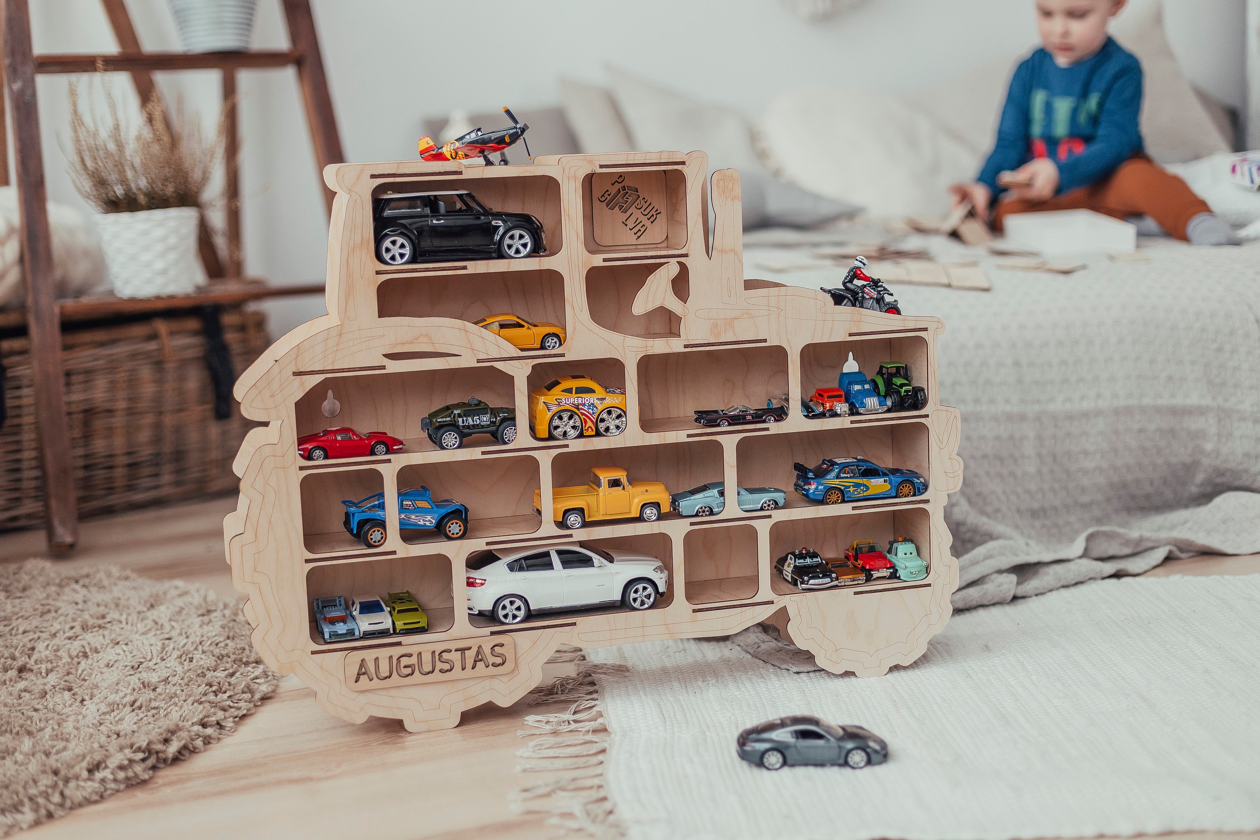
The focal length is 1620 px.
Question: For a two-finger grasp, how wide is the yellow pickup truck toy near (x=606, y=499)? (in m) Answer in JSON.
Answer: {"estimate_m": 0.035}

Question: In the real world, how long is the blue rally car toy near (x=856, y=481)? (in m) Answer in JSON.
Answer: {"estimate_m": 0.093}

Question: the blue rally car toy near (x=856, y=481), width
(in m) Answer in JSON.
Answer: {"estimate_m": 0.029}

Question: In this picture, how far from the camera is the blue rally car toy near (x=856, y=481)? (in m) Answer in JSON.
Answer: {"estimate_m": 1.164}

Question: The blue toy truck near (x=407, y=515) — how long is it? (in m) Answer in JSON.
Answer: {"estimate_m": 0.084}

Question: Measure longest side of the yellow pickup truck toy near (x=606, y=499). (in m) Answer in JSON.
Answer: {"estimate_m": 0.094}

